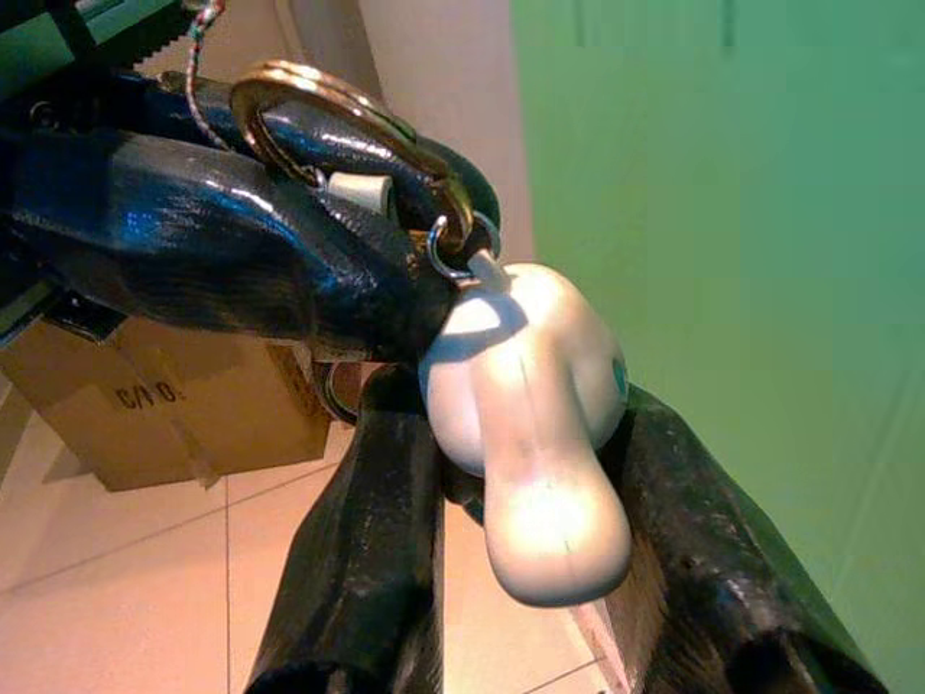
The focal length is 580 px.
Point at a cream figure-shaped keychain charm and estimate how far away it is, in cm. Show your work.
Location: (522, 372)
Edges: (520, 266), (527, 604)
Size in pixels = sqrt((527 - 520)^2 + (604 - 266)^2) = 338 px
Real size ≈ 4.1 cm
Depth = focal length * real size / size in pixels = 580 * 4.1 / 338 = 7.0 cm
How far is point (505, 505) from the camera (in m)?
0.07
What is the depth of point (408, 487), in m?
0.07
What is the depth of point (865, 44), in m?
0.15
